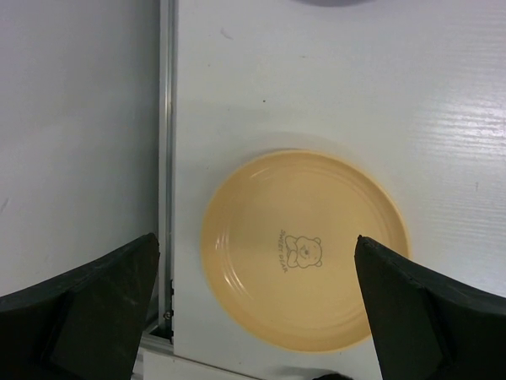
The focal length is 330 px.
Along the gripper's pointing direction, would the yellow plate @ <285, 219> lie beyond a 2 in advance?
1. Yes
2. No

1

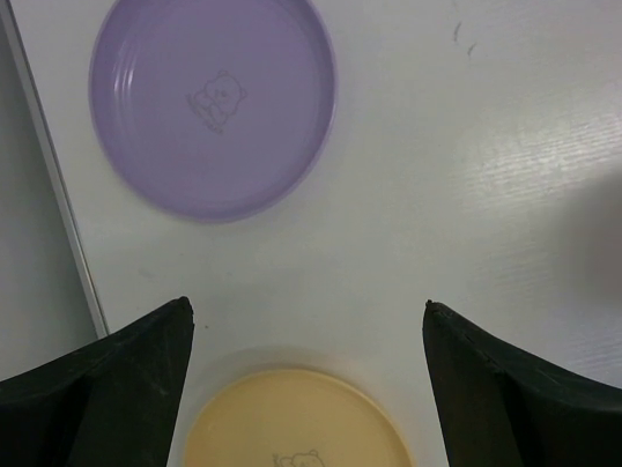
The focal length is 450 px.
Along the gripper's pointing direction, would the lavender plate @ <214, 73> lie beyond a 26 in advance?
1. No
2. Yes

1

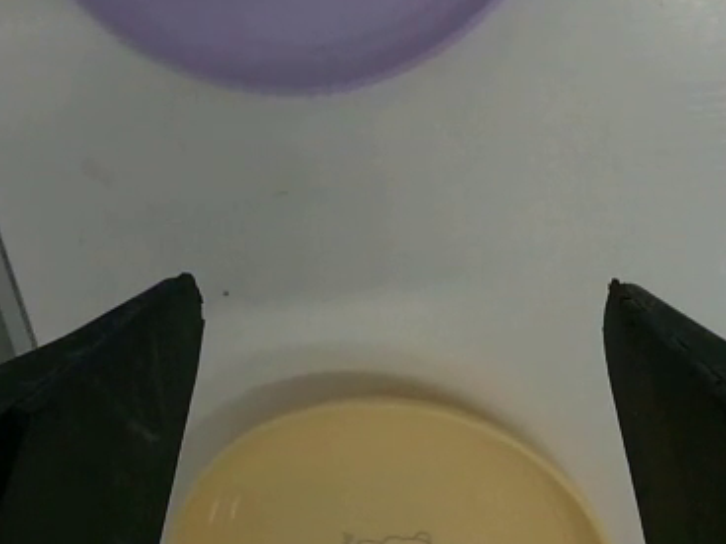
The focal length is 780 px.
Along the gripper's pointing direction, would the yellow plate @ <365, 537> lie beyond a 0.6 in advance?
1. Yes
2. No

1

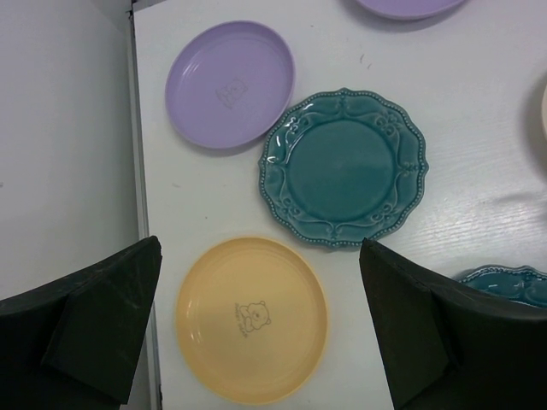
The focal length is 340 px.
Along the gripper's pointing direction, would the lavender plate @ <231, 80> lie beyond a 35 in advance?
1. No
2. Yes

1

